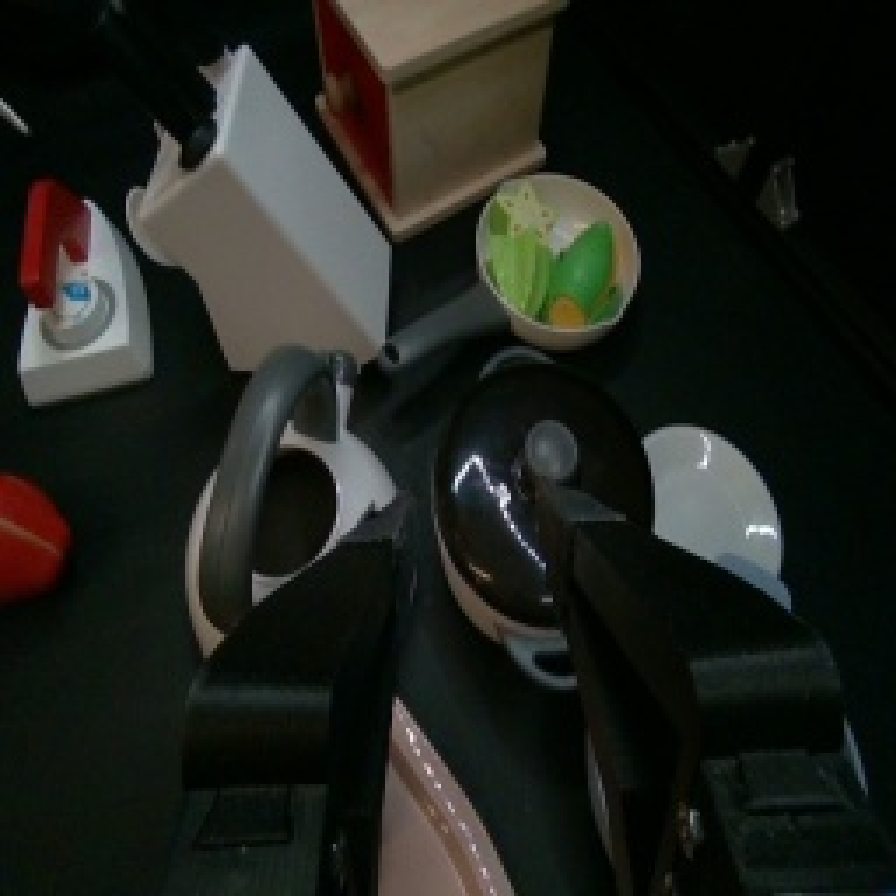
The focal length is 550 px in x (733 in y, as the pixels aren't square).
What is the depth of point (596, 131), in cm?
49.8
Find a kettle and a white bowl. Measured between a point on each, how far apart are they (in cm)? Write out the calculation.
Kettle: pixel (292, 481), depth ≈ 27.8 cm
White bowl: pixel (575, 204), depth ≈ 42.2 cm
Offset in the image plane ≈ 23.3 cm
Depth offset = 42.2 − 27.8 = 14.4 cm
Total distance = √(offset in the image plane² + depth offset²) = √(23.3² + 14.4²) = 27.4 cm
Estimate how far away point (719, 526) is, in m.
0.337
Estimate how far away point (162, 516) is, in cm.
32.8
